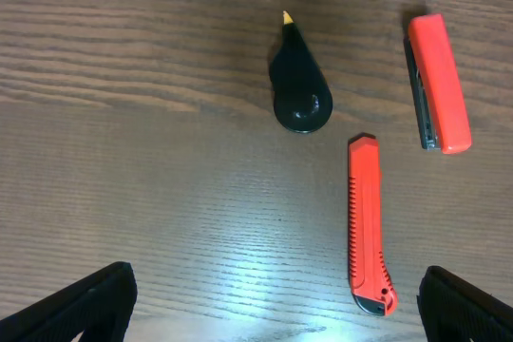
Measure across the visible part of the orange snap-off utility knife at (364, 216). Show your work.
True span ≈ 14.5 cm
Opposite edges: (355, 140), (376, 313)
Span in pixels = √((376 − 355)² + (313 − 140)²) = 174 px
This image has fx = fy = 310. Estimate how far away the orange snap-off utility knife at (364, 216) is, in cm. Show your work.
Distance from the camera = focal length × true span / span in pixels = 310 × 14.5 / 174 = 25.8 cm
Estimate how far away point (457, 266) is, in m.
0.266
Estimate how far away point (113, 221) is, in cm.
27.0
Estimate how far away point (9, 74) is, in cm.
26.4
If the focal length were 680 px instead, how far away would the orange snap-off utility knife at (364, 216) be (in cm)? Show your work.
Distance from the camera = focal length × true span / span in pixels = 680 × 14.5 / 174 = 56.7 cm
